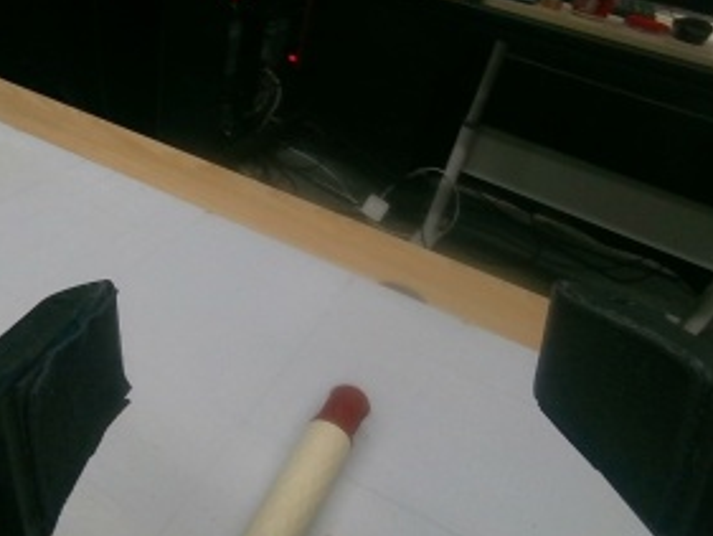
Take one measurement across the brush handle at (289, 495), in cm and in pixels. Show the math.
Real span ≈ 2.1 cm
Endpoints: (271, 485), (315, 510)
Span in the image = √((315 − 271)² + (510 − 485)²) = 51 px
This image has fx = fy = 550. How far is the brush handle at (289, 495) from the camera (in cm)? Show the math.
Distance from the camera = focal length × real span / span in the image = 550 × 2.1 / 51 = 22.6 cm
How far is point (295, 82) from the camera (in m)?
1.956
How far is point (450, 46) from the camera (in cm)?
152.5
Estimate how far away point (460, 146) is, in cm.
152.2
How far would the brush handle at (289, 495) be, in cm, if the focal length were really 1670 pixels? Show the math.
Distance from the camera = focal length × real span / span in the image = 1670 × 2.1 / 51 = 68.8 cm
